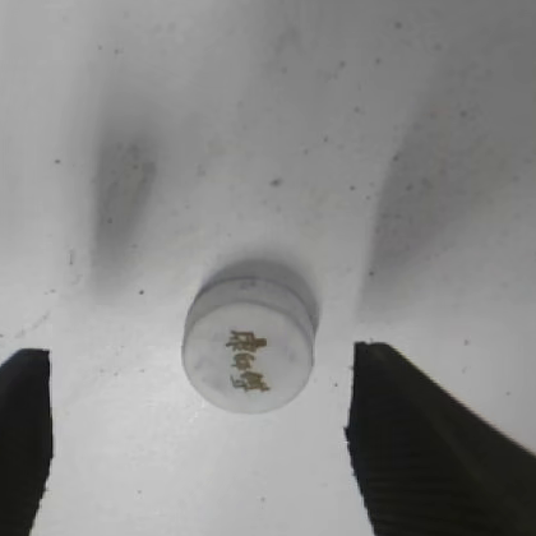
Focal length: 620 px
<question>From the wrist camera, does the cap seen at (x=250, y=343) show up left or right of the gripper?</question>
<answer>For the cap seen at (x=250, y=343), it's right.</answer>
